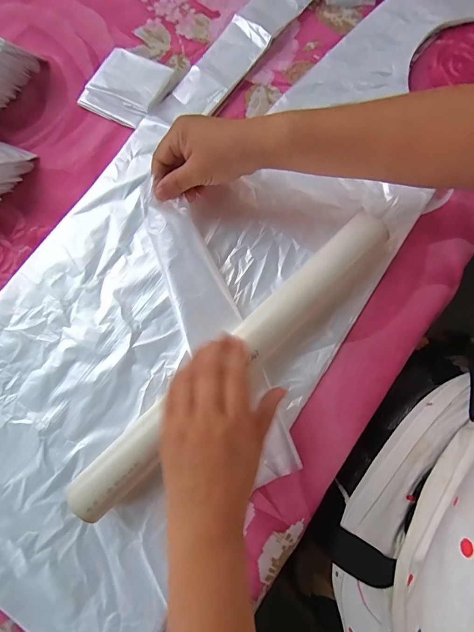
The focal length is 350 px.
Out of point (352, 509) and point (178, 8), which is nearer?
point (352, 509)

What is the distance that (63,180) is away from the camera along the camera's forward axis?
1.261 ft

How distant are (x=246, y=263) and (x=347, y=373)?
5.80 inches

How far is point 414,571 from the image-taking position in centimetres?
23.5

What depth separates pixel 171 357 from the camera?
0.34 m

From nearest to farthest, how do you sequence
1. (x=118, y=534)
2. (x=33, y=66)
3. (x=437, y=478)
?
(x=437, y=478)
(x=118, y=534)
(x=33, y=66)

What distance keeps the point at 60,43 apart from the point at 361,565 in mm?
635

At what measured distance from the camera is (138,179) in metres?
0.37

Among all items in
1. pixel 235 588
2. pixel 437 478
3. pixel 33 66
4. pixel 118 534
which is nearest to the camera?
pixel 235 588

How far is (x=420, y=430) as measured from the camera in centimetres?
32.0

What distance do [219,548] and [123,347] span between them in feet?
0.63

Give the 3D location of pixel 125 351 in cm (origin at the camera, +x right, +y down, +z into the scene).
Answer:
(-10.7, 3.4, 33.6)

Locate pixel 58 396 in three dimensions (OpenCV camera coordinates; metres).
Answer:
(-0.169, 0.076, 0.330)

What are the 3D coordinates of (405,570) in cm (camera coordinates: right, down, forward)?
(12.0, 18.1, 24.9)

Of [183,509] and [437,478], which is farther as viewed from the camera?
[437,478]

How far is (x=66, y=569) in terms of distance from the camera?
29.8 centimetres

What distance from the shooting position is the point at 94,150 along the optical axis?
15.46 inches

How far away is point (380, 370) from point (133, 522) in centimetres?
26.5

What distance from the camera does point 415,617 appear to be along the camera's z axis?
0.668ft

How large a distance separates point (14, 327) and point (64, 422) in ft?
0.35

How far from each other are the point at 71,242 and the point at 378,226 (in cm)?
30.4

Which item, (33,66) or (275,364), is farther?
(33,66)

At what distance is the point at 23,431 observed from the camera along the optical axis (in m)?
0.32
